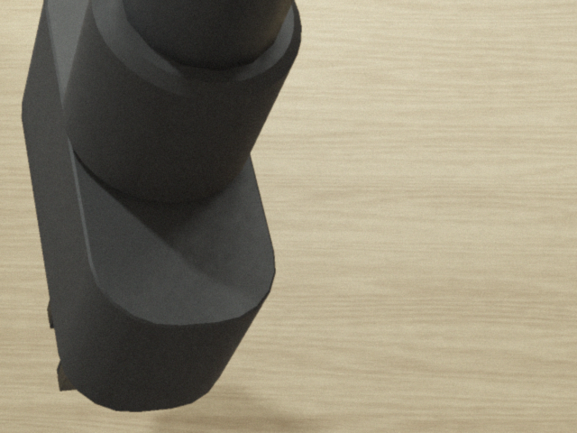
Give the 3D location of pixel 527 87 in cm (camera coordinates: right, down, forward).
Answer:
(10.8, -5.8, 61.2)

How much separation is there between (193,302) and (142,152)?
41mm

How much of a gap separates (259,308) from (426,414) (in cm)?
23.0

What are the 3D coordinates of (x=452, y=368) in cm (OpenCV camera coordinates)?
(7.0, 6.5, 57.9)

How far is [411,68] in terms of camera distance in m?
0.619

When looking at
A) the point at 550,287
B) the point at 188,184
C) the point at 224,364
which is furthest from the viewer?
the point at 550,287

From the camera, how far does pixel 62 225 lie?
0.382 m

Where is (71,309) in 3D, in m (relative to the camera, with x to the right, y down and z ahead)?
(-0.060, 0.026, 0.376)

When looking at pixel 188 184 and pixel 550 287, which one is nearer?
pixel 188 184

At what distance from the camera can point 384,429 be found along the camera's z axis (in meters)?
0.574

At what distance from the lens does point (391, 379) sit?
0.580m

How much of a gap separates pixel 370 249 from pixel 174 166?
0.258 metres

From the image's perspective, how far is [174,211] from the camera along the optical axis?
36.6 cm

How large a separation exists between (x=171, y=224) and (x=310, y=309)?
233mm

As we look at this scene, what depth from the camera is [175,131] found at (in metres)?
0.335

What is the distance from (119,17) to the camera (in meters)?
0.326

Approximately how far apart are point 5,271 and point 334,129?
0.525 ft

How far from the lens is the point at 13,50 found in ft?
2.084

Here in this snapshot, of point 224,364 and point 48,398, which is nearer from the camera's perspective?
point 224,364

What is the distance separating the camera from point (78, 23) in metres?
0.390

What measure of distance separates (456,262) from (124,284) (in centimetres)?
26.7

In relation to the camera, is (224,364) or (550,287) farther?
(550,287)

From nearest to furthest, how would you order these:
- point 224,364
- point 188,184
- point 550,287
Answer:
point 188,184 < point 224,364 < point 550,287
